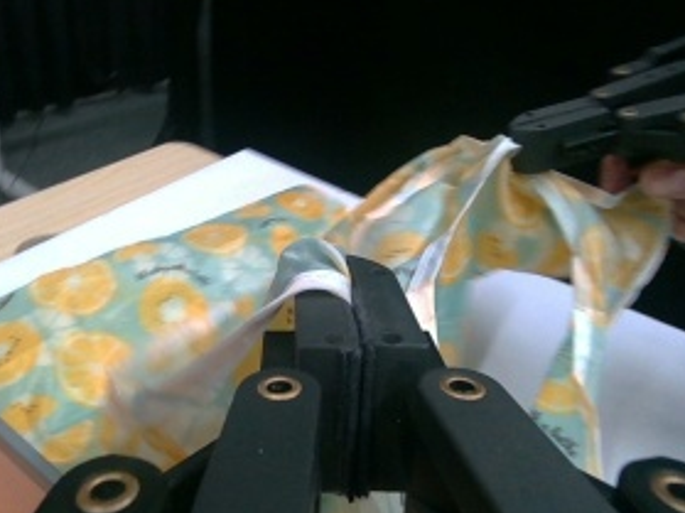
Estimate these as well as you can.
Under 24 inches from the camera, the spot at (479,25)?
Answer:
Nope
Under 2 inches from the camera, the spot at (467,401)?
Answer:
Nope
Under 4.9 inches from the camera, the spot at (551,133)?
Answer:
Nope
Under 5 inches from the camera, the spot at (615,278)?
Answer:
Nope
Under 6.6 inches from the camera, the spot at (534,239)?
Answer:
Nope
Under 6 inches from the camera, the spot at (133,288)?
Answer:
Nope
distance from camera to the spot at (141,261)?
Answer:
13.9 inches
